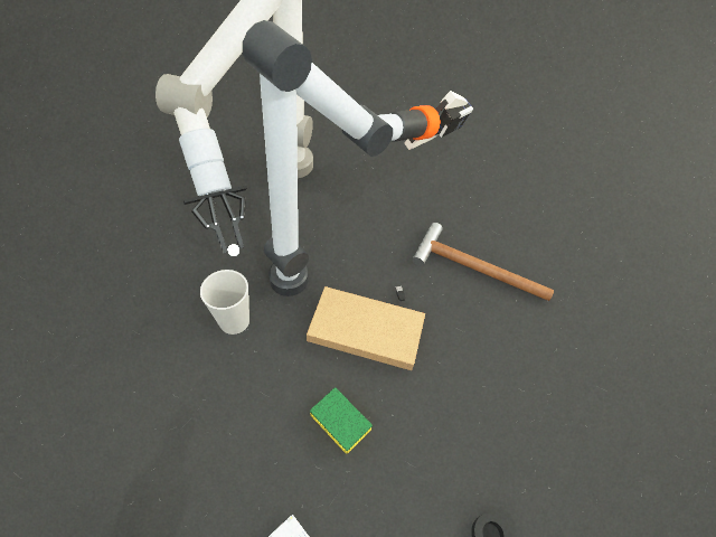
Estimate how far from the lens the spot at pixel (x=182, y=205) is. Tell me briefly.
The spot at pixel (x=182, y=205) lies at roughly 107.1 centimeters from the camera.
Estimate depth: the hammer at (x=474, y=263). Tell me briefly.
From the lens, the hammer at (x=474, y=263) is about 99.7 centimeters away.
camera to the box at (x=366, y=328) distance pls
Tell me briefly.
The distance from the camera to the box at (x=366, y=328) is 88.8 centimeters.
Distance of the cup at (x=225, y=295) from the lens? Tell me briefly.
The distance from the camera to the cup at (x=225, y=295) is 88.7 centimeters.
